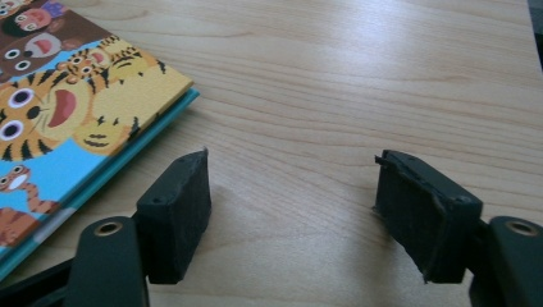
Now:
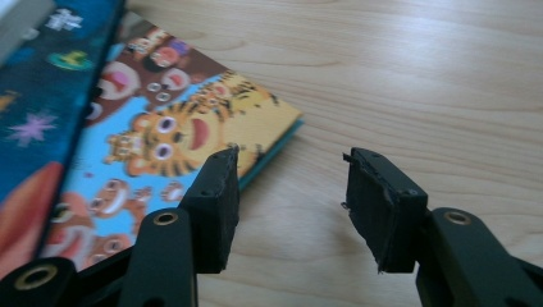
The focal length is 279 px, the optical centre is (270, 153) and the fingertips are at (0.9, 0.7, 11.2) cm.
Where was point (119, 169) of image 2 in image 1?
out of view
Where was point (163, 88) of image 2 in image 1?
[25, 56]
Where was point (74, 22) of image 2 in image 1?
out of view
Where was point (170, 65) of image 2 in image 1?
[38, 29]
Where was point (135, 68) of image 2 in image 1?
out of view
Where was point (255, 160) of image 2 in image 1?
[129, 135]
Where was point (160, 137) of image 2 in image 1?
[10, 113]
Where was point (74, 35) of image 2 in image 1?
out of view
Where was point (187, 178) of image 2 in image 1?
[39, 161]
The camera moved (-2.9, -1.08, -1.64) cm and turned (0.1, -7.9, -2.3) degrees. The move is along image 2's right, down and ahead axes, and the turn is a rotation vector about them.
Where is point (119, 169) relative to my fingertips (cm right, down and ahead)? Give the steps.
Match in image 1: out of view, so can't triangulate
Depth by eye ≈ 12.6 cm
Right of the camera = (x - centre x) · depth / focal length = (119 - 270) · 12.6 / 279 = -6.8 cm
Down from the camera = (y - centre y) · depth / focal length = (169 - 153) · 12.6 / 279 = 0.7 cm
From the fingertips = (right, down, depth) - fingertips = (-6.8, 0.7, 12.6) - (0.9, 0.7, 11.2) = (-7.7, 0.0, 1.4) cm
Is that point where the fingertips would close? no
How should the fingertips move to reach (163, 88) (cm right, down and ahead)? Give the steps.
Match in image 1: (25, 56)
Lens distortion: small
Corrected for the turn = (25, 56) rotated by (-0.1, 7.9, 2.3) degrees = (90, 58)
Disparity in x = 90 - 163 = -73 px
Pixels from centre = 90 - 270 = -180 px
Depth = (focal length · move right - pixels from centre · move ahead) / disparity = (279 · (-2.9) - (-180) · (-1.64)) / (-73) = (-809.1 - 295.2) / (-73) = -1104.3 / (-73) = 15.1 cm
Right of the camera = (x - centre x) · depth / focal length = (163 - 270) · 15.1 / 279 = -5.8 cm
Down from the camera = (y - centre y) · depth / focal length = (88 - 153) · 15.1 / 279 = -3.5 cm
From the fingertips = (right, down, depth) - fingertips = (-5.8, -3.5, 15.1) - (0.9, 0.7, 11.2) = (-6.7, -4.2, 3.9) cm
Is that point where the fingertips would close? no
